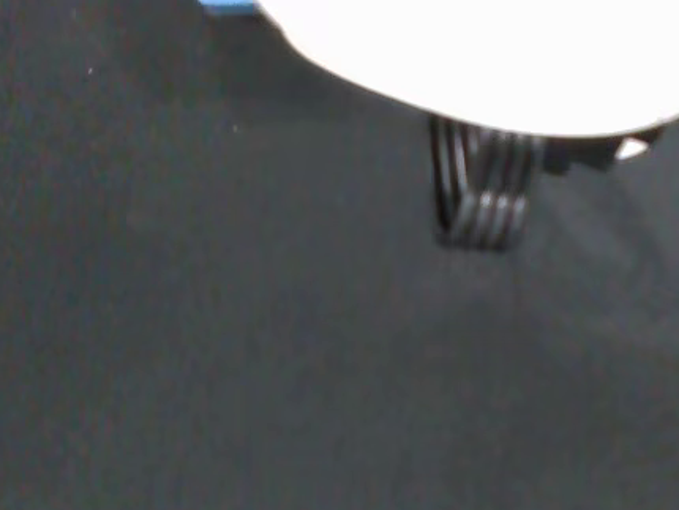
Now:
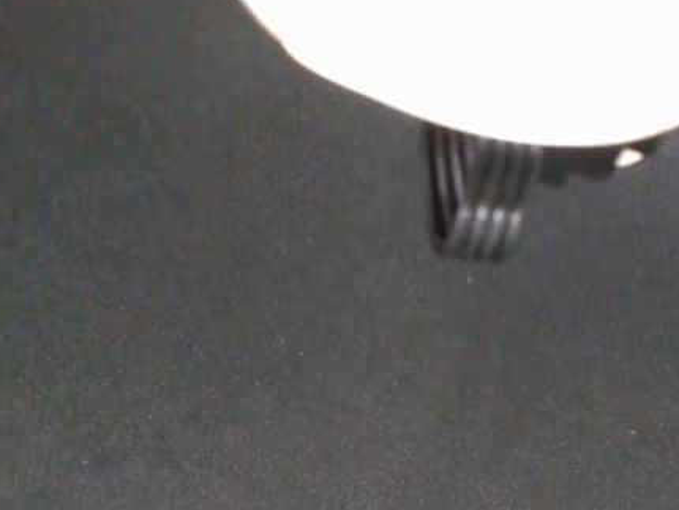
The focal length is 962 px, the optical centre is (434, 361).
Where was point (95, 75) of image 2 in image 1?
[144, 290]
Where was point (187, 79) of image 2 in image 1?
[216, 290]
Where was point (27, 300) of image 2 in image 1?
[84, 469]
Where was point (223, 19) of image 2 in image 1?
[244, 244]
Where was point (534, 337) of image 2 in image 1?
[500, 481]
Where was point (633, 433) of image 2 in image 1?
out of view
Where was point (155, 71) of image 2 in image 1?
[191, 285]
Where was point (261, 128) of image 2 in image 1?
[274, 324]
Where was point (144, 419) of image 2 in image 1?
out of view
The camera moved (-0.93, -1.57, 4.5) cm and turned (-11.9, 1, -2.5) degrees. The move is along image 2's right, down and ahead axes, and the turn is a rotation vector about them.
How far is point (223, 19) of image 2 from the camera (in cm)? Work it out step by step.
Match in image 1: (244, 244)
Lens distortion: small
With the camera's turn undone = (244, 244) rotated by (11.9, -1, 2.5) degrees = (227, 23)
Disparity in x = 227 - 223 = 4 px, too small to triangulate
Estimated depth ≈ 20.6 cm
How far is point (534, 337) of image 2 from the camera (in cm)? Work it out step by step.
Match in image 1: (500, 481)
Lens distortion: small
With the camera's turn undone = (500, 481) rotated by (11.9, -1, 2.5) degrees = (482, 283)
Disparity in y = 283 - 337 = -54 px
Pixels from centre = 283 - 361 = -78 px
Depth = (focal length * move down - pixels from centre * move ahead) / disparity = (962 * (-1.57) - (-78) * 4.5) / (-54) = (-1510.34 - (-351)) / (-54) = -1159.34 / (-54) = 21.5 cm
